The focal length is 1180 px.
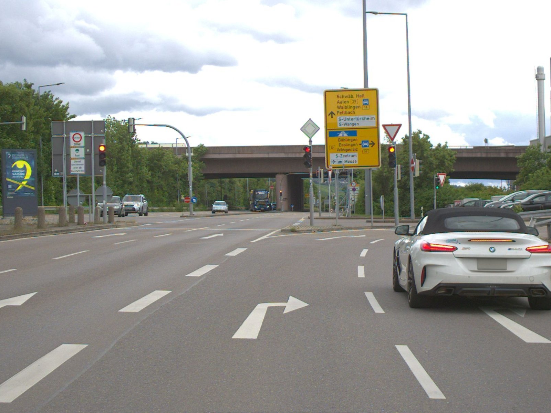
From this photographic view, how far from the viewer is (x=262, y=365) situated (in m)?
10.2

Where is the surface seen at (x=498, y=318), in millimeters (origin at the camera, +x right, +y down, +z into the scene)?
(2740, 1364, 14531)

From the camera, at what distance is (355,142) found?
48.4m

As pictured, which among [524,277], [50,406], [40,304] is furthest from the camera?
[40,304]

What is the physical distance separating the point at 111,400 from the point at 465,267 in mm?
6627

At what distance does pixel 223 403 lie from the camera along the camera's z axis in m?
8.39

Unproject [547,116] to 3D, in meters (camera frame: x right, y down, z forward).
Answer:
(5.08, -1.68, 22.07)

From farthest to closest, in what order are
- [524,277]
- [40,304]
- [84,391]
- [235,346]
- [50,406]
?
[40,304]
[524,277]
[235,346]
[84,391]
[50,406]

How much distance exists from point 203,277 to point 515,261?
24.0 feet

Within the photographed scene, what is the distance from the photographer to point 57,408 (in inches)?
321

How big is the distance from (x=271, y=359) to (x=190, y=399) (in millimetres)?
2126

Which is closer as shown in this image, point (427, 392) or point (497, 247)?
point (427, 392)

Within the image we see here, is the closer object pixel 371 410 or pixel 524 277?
pixel 371 410

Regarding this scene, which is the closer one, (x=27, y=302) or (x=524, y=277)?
(x=524, y=277)

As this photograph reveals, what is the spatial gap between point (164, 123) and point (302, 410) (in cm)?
7148

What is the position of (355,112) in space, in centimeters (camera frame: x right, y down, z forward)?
(329, -384, 4845)

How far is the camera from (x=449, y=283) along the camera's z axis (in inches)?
558

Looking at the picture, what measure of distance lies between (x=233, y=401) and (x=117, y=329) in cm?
437

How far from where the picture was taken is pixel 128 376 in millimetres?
9610

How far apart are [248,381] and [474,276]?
5.40 meters

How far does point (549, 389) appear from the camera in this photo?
30.1 ft

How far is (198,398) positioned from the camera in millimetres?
8619

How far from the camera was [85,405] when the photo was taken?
27.2 feet
